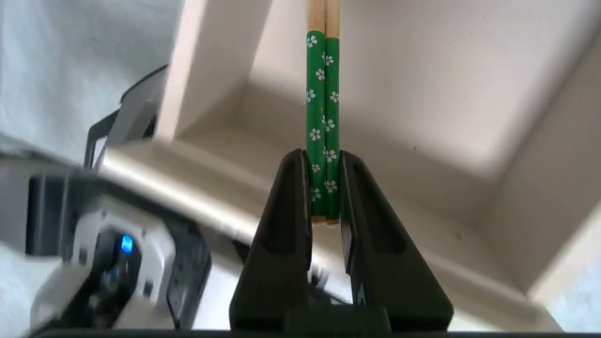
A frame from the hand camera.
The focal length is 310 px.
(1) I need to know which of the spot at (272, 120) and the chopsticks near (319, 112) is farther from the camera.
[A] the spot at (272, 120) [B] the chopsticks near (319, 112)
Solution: [A]
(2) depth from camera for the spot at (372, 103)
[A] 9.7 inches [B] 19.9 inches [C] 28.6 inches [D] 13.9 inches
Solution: [D]
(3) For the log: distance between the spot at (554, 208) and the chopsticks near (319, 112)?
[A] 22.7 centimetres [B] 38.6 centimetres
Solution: [A]
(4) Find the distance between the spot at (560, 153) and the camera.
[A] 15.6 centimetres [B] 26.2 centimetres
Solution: [B]
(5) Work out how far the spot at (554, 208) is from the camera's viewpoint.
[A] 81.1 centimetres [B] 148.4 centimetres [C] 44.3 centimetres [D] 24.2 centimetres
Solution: [D]
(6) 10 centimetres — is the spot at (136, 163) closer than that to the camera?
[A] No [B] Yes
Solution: [A]
